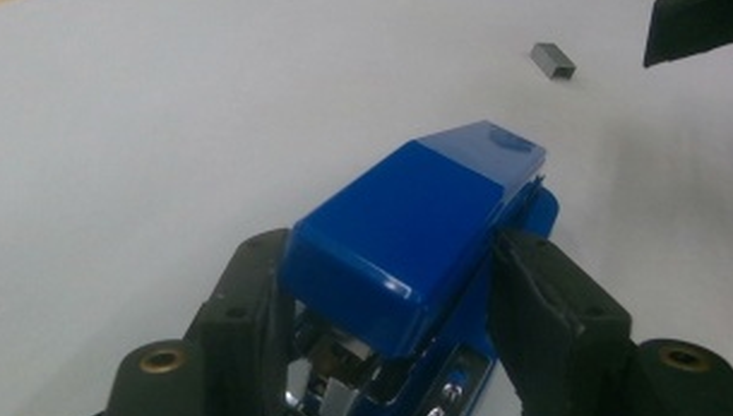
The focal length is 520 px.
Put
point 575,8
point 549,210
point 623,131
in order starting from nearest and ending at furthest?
1. point 549,210
2. point 623,131
3. point 575,8

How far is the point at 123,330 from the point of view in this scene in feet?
0.43

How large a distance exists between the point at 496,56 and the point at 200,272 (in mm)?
206

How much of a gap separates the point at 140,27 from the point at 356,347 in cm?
21.3

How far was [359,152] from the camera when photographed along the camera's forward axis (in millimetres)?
203

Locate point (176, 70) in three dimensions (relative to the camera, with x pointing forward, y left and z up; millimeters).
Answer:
(217, 79, 57)

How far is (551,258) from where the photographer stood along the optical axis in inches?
3.39

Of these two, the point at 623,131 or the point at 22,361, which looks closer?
the point at 22,361

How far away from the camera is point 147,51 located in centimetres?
22.3

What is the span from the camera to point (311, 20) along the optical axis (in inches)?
10.80

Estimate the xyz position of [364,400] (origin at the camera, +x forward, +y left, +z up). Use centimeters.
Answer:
(10.2, 0.1, -3.8)

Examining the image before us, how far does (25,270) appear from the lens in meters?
0.14

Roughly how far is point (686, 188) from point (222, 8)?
0.23 metres

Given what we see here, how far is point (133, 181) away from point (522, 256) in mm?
132

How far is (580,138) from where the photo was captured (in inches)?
9.60

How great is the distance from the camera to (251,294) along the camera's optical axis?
0.242ft

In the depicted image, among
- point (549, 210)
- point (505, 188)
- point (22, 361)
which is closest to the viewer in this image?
point (505, 188)

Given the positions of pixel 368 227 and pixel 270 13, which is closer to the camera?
pixel 368 227

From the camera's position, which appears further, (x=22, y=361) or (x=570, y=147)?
(x=570, y=147)

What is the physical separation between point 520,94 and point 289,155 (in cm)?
12.8

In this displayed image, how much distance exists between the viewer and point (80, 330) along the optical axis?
5.03 inches

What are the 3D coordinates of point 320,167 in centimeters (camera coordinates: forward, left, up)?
(19.2, 1.7, 1.5)

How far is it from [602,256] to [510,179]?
0.11m
